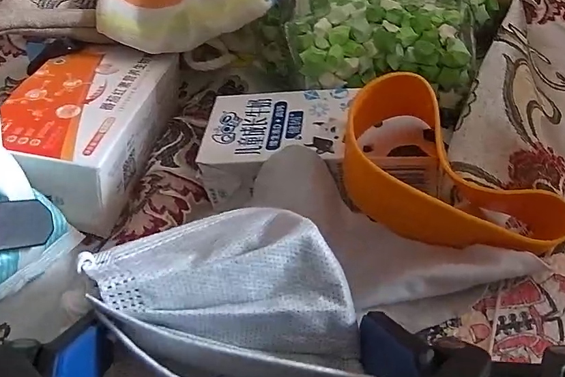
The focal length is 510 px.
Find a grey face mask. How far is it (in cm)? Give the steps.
Pixel: (232, 313)
Edges: (125, 358), (350, 294)
Size in the image = √((350 - 125)² + (358 - 294)²) = 234 px
True size ≈ 6.2 cm
Distance = focal length × true size / size in the image = 510 × 6.2 / 234 = 13.5 cm
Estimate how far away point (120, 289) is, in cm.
12.9
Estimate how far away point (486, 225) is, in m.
0.161
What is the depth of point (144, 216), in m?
0.238
